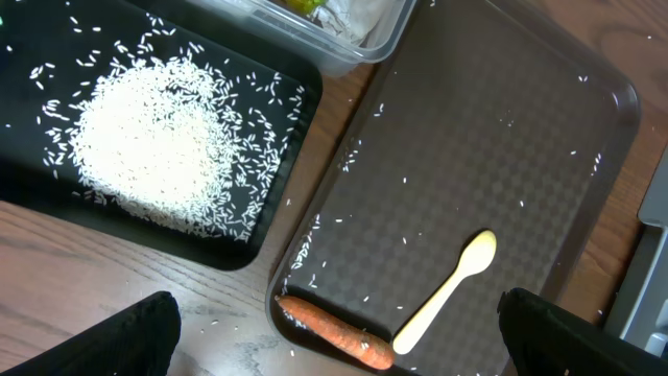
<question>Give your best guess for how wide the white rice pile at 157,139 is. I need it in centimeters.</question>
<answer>~13.5 centimetres</answer>
